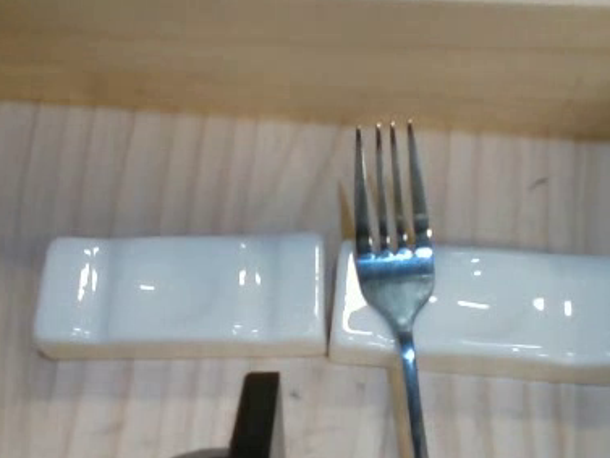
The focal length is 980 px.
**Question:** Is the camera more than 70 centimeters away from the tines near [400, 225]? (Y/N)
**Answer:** N

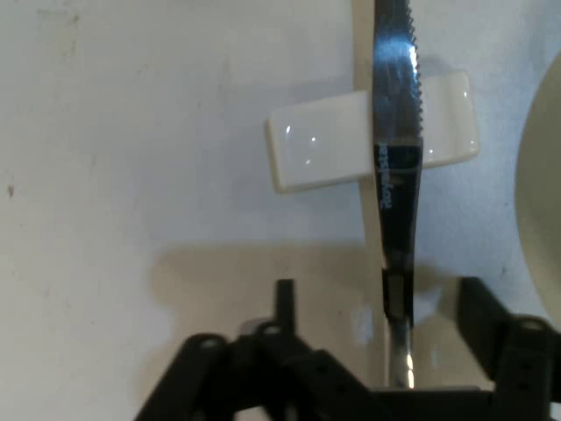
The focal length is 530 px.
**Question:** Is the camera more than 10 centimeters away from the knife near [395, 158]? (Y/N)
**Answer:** Y

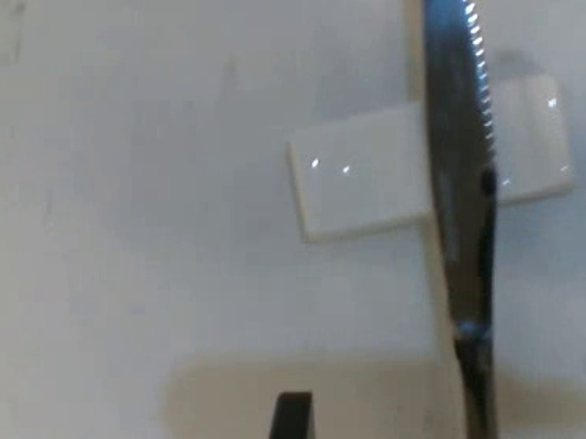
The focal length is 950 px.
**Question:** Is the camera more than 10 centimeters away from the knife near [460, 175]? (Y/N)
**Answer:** Y

